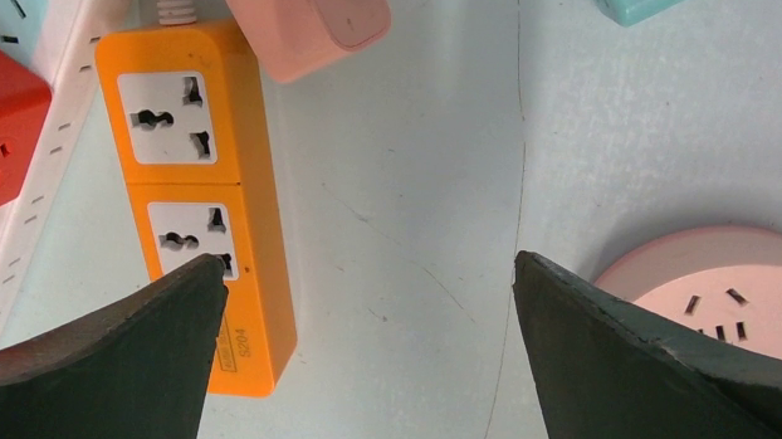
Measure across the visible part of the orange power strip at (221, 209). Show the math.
Actual size ≈ 5.6 cm
Opposite edges: (136, 222), (276, 201)
Size in pixels = sqrt((276 - 136)^2 + (222 - 201)^2) = 142 px
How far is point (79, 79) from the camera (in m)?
0.210
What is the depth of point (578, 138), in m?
0.199
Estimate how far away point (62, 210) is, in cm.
26.2
